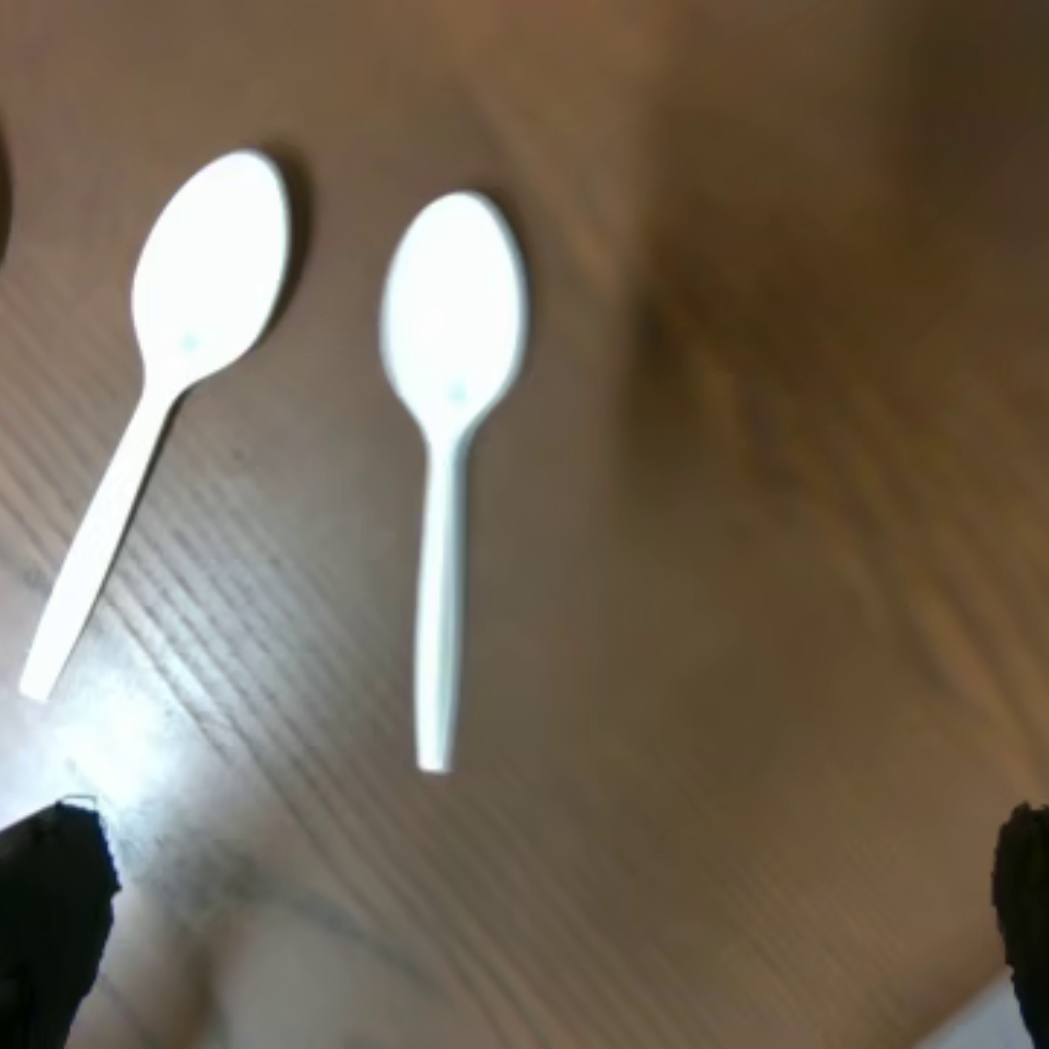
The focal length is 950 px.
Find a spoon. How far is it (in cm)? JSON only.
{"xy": [208, 272], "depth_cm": 26.6}
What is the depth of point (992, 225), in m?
0.28
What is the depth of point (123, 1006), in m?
0.30
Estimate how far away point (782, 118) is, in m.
0.28
